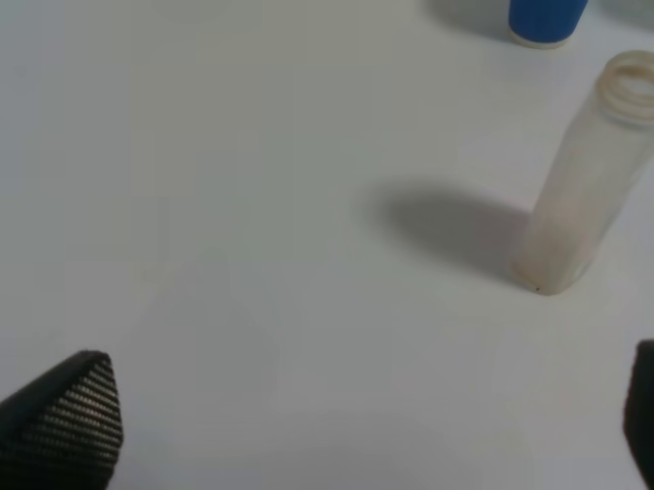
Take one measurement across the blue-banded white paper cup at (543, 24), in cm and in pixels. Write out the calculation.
True span ≈ 5.3 cm
Opposite edges: (509, 24), (576, 24)
Apparent span = 576 - 509 = 67 px
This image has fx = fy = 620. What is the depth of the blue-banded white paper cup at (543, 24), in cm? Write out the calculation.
Distance = focal length × true span / apparent span = 620 × 5.3 / 67 = 49.0 cm
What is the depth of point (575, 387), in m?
0.341
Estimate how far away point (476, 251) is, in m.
0.402
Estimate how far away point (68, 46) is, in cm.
55.9
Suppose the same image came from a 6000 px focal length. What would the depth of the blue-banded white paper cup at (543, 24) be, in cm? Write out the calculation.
Distance = focal length × true span / apparent span = 6000 × 5.3 / 67 = 474.6 cm
